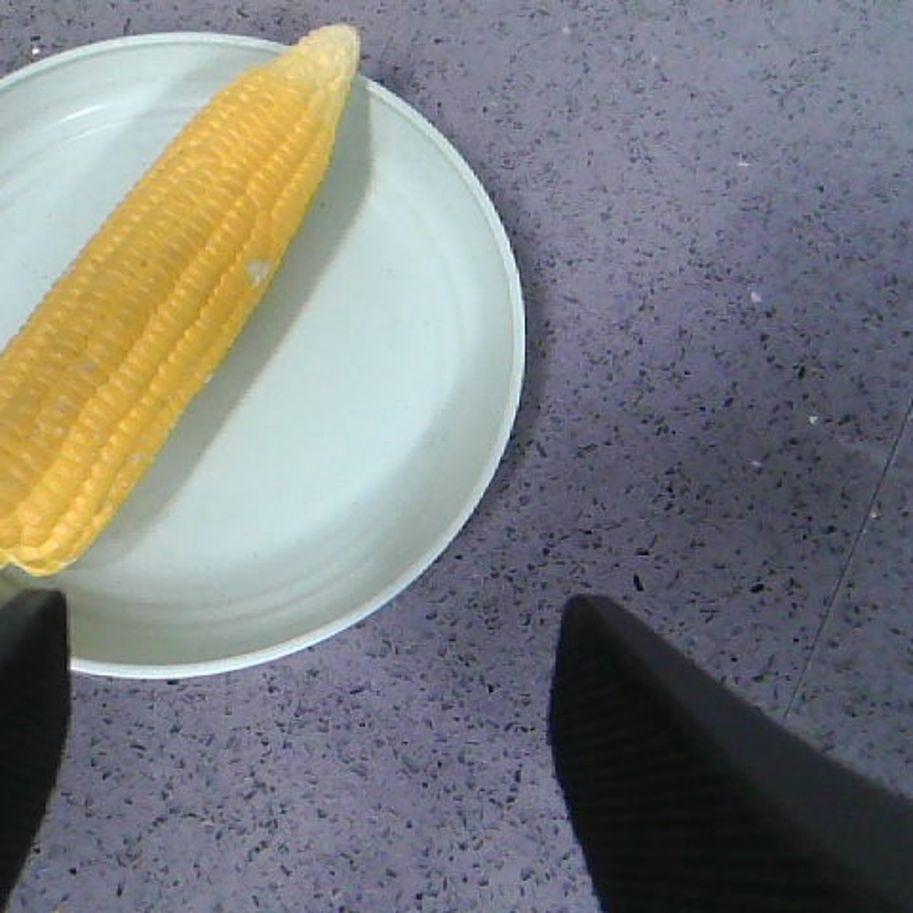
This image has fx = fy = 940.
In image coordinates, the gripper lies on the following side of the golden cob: right.
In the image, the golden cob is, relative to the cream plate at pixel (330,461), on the left.
